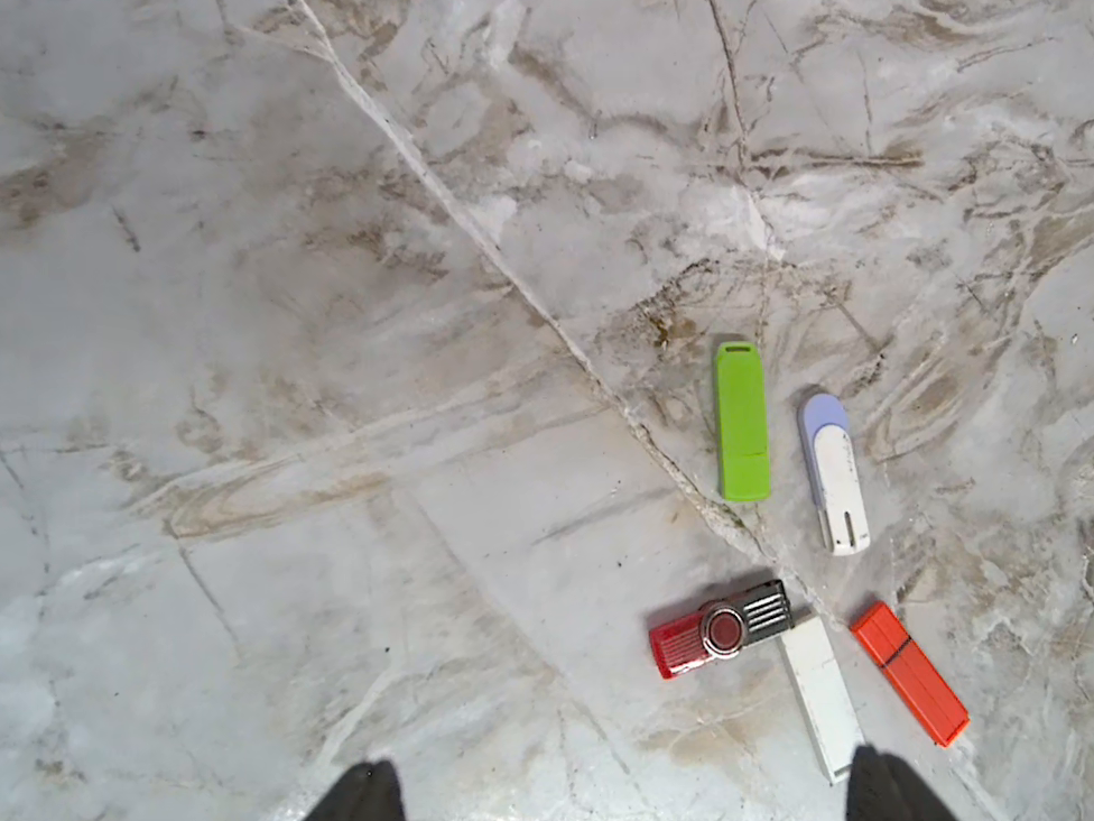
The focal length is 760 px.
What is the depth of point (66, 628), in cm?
25.3
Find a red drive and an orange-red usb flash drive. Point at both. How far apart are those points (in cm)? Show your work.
Red drive: at (742, 619), depth ≈ 28.0 cm
Orange-red usb flash drive: at (899, 657), depth ≈ 29.1 cm
Offset across the image ≈ 6.4 cm
Depth offset = 29.1 − 28.0 = 1.1 cm
Distance = √(offset across the image² + depth offset²) = √(6.4² + 1.1²) = 6.5 cm
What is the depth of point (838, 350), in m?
0.312
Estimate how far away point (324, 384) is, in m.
0.277
